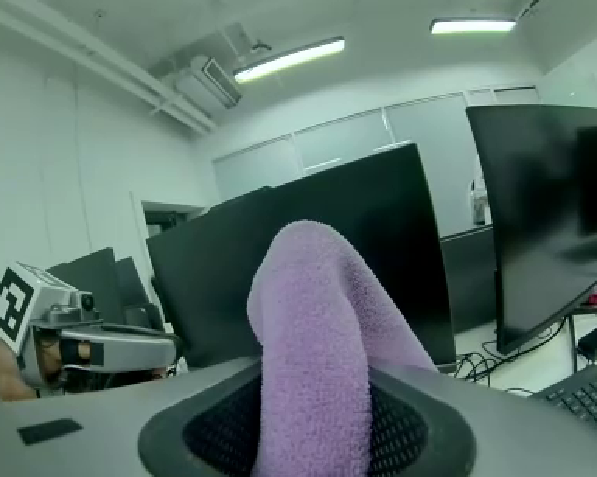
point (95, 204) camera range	151.8 centimeters
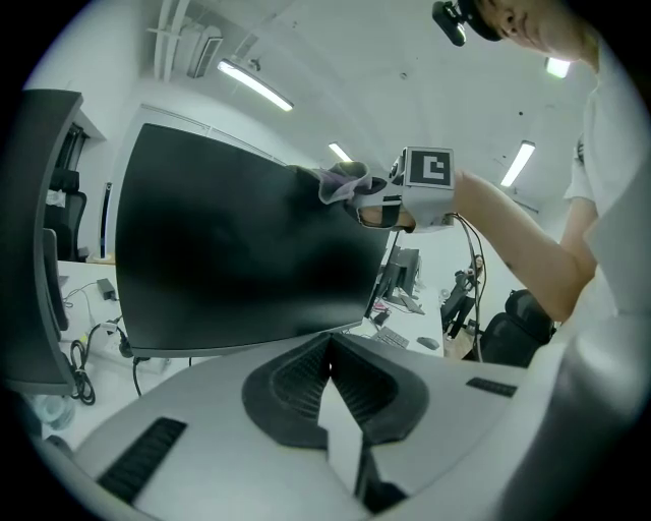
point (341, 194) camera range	18.9 centimeters
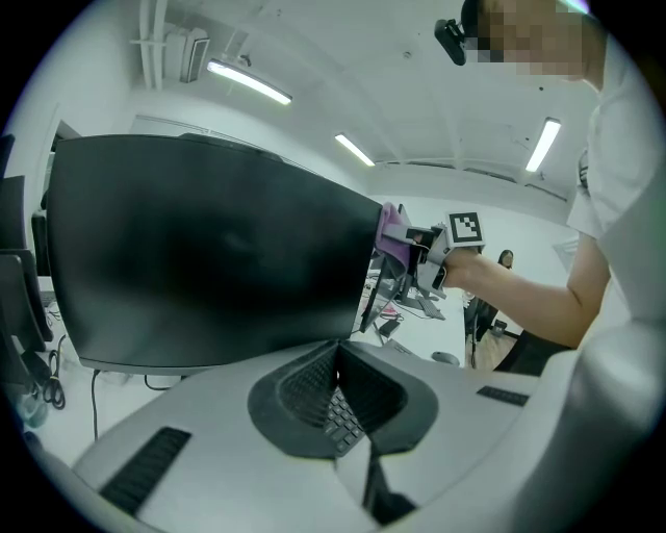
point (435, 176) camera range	331.7 centimeters
